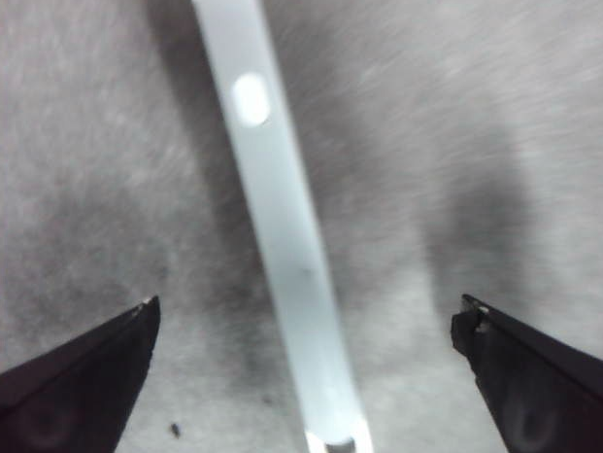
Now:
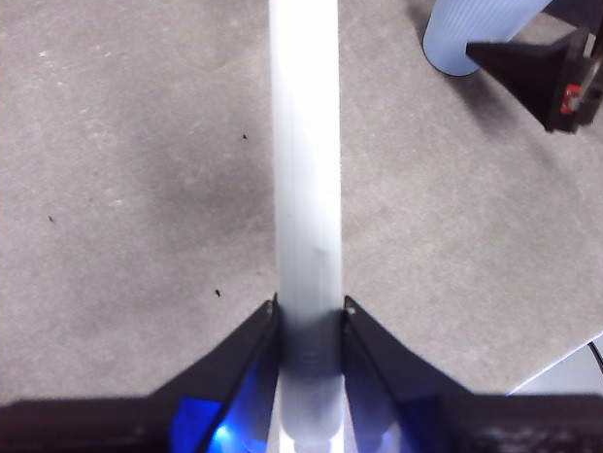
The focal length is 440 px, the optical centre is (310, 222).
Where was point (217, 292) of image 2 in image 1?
[173, 427]
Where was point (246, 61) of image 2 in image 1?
out of view
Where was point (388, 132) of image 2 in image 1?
[596, 106]
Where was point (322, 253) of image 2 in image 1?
moved
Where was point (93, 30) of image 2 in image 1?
out of view
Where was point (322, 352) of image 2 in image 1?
moved
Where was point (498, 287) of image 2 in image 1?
out of view
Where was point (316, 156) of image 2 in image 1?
moved
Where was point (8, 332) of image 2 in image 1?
out of view
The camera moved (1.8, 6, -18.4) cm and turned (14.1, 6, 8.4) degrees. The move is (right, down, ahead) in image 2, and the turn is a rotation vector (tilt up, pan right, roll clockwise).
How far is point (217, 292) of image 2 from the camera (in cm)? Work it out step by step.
In image 1: (173, 427)
Lens distortion: small
With the camera's turn undone = (173, 427) rotated by (-14.1, -6, -8.4) degrees = (139, 619)
Parallax in y = 619 - 292 = 327 px
Pixels from centre = 619 - 222 = 397 px
Depth = (focal length × move down - pixels from centre × move ahead) / parallax = (440 × 6 - 397 × (-18.4)) / 327 = (2640 - (-7304.8)) / 327 = 9944.8 / 327 = 30.4 cm
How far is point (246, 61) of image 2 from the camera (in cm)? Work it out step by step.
In image 1: out of view, so can't triangulate
Estimated depth ≈ 36.5 cm
